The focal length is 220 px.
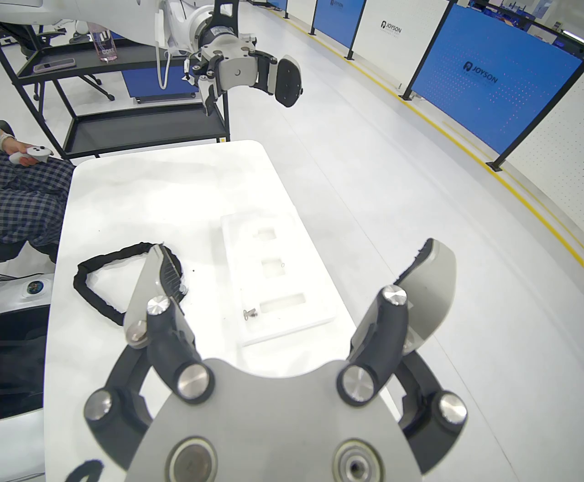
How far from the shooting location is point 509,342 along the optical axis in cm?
106.7

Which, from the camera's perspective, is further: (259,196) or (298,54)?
(298,54)

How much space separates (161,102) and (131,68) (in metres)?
1.329

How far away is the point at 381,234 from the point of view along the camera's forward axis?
1389 mm

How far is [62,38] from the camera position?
232.5 centimetres

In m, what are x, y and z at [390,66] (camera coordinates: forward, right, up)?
(2.625, 1.386, 2.119)

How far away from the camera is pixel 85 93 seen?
1873mm

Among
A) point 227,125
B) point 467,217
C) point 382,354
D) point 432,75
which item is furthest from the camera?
point 432,75

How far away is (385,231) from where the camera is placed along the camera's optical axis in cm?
140.5

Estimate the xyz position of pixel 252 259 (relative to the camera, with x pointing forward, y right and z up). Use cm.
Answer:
(50.0, -6.9, -6.3)

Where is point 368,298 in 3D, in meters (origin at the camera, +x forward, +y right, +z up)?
(1.144, 0.455, -0.350)

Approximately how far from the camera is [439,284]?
77 mm

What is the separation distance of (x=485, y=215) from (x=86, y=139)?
8.679 feet

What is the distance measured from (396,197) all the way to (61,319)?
180.5 centimetres

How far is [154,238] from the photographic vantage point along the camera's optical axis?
1.751 feet

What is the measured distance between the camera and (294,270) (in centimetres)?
50.0

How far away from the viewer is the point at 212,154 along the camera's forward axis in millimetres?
732

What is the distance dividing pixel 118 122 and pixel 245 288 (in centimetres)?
124.4

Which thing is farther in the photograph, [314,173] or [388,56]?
[388,56]

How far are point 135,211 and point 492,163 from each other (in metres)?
2.967

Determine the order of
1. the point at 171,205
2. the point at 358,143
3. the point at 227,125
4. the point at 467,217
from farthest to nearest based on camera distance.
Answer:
the point at 358,143 → the point at 467,217 → the point at 227,125 → the point at 171,205

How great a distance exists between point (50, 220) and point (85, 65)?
618 millimetres

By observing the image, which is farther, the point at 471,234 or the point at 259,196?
the point at 471,234
